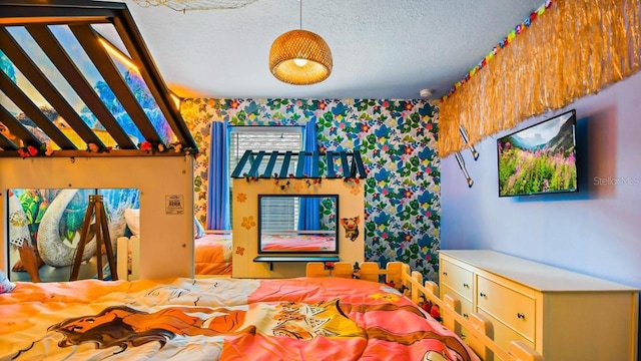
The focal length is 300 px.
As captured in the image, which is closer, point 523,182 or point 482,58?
point 523,182

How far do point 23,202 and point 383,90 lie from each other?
11.1 ft

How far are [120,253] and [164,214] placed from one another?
25.6 inches

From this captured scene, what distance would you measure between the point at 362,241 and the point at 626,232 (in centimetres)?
170

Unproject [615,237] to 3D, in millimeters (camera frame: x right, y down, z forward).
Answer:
(1538, 295, 1588)

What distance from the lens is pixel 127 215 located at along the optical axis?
78.9 inches

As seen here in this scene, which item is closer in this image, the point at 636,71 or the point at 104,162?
the point at 636,71

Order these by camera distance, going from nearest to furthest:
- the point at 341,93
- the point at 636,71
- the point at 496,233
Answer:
the point at 636,71 → the point at 496,233 → the point at 341,93

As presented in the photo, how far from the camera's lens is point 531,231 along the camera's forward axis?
2.24 metres

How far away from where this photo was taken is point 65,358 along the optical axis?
2.82 feet

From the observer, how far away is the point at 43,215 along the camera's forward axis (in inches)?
75.4

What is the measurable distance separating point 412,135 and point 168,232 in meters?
3.20

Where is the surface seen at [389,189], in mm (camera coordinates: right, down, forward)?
(902, 112, 4004)

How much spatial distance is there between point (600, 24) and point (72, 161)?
9.99ft

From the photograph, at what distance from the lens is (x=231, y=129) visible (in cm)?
405

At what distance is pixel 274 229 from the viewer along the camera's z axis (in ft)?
9.17

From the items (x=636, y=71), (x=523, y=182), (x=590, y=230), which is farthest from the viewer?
(x=523, y=182)

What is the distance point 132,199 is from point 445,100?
3543 millimetres

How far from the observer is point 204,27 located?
92.7 inches

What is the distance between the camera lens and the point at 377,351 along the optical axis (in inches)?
34.7

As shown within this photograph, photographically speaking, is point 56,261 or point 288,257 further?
point 288,257

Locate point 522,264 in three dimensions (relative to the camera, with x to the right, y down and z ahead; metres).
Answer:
(1.38, 0.57, 2.08)

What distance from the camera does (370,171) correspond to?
4.01 meters
